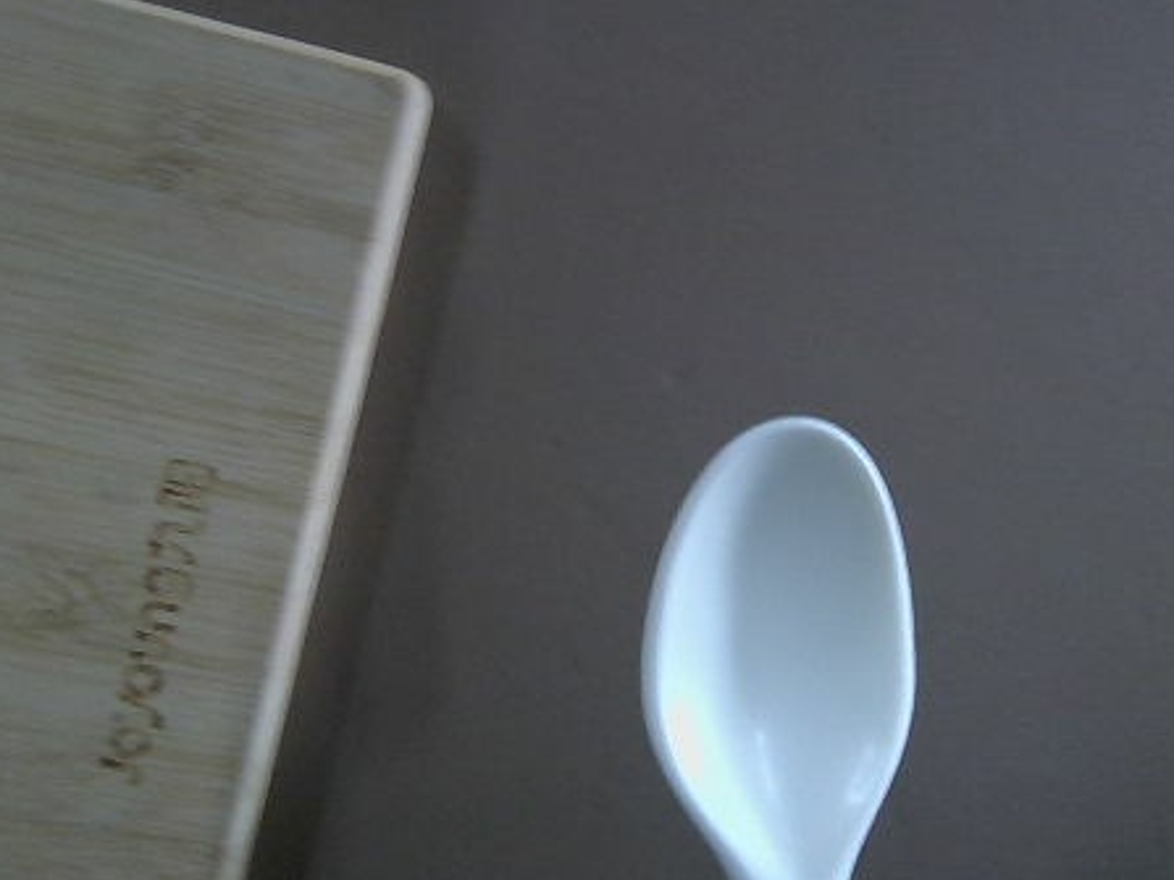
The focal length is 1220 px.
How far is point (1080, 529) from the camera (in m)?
0.293
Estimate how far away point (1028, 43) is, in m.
0.276
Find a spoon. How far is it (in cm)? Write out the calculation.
Position in the image: (776, 660)
Edge pixels: (647, 723), (907, 723)
Span in the image = 907 - 647 = 260 px
Physical span ≈ 3.3 cm
Depth = focal length * physical span / span in the image = 1220 * 3.3 / 260 = 15.5 cm
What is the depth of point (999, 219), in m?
0.281
